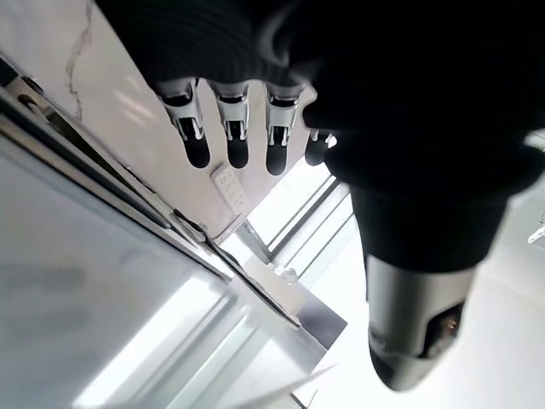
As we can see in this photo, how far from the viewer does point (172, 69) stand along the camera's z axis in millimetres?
85

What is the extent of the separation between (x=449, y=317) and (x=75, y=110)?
63.3 centimetres

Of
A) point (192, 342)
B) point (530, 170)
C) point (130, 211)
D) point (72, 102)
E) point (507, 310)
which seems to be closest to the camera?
point (530, 170)

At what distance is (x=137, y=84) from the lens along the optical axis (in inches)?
21.35

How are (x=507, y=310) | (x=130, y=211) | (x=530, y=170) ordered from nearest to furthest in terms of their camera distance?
1. (x=530, y=170)
2. (x=130, y=211)
3. (x=507, y=310)

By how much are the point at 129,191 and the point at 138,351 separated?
16.8 centimetres

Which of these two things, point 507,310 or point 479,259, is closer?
point 479,259

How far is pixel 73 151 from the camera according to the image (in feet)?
0.529

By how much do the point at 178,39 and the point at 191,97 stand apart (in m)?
0.051

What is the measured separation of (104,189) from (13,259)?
0.393 feet

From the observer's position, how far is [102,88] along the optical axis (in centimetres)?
50.3

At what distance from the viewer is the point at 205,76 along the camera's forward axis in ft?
0.280

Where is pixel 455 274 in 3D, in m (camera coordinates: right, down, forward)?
(0.043, 0.013, 0.064)

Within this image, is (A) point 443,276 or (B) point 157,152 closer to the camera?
(A) point 443,276

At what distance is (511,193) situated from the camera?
0.172ft

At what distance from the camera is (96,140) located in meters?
0.539

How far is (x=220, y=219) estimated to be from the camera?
0.951 meters

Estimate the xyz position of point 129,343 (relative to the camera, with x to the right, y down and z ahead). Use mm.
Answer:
(-41, 34, 73)

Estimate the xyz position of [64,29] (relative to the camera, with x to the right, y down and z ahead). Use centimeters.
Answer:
(-34.2, -30.8, 42.2)

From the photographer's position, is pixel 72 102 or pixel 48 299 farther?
pixel 72 102

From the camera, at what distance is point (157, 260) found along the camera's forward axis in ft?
0.532

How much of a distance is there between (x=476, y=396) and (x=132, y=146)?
2.441 meters

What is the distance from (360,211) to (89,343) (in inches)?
2.77
